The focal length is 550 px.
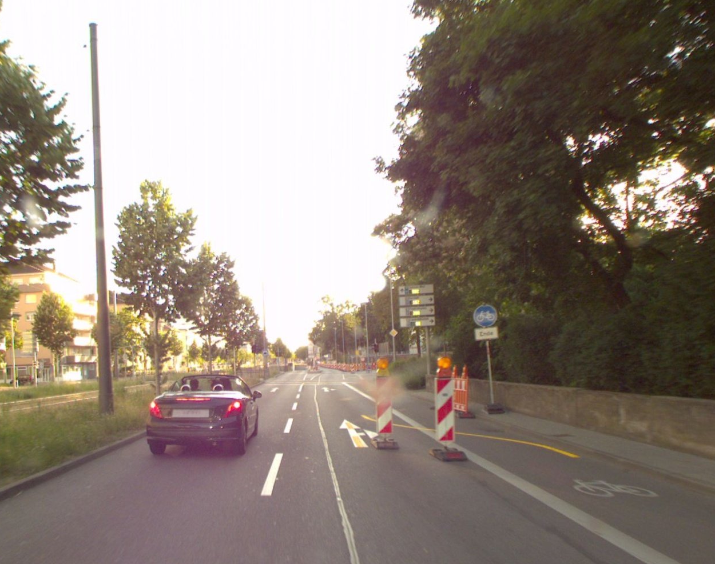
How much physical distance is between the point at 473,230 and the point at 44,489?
40.1 ft

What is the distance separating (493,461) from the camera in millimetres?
8663

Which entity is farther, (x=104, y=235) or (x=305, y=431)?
(x=104, y=235)

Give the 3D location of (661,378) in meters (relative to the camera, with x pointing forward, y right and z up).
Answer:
(12.34, 5.86, -2.00)

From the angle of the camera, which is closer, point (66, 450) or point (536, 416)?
point (66, 450)

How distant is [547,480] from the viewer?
7.32m

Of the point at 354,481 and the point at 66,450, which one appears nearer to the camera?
the point at 354,481

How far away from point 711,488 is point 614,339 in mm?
6807

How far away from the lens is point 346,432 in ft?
39.4

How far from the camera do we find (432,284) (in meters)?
30.7

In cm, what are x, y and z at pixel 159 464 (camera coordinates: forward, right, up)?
(773, -301, -271)

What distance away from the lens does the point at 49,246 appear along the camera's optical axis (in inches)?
341

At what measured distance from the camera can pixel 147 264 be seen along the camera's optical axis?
16.5 meters

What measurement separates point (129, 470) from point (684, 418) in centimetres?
813

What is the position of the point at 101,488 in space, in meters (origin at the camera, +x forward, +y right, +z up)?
(6.09, -3.15, -2.48)

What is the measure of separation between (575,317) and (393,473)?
10.3m

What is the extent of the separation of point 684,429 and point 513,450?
237 centimetres

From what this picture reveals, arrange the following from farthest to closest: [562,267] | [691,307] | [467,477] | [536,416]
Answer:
[562,267], [536,416], [691,307], [467,477]

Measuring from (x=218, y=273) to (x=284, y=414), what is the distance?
45.5 ft

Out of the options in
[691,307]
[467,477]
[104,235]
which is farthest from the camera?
[104,235]

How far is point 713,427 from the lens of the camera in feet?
27.6

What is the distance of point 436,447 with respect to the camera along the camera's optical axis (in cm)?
931

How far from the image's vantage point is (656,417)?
31.6 ft
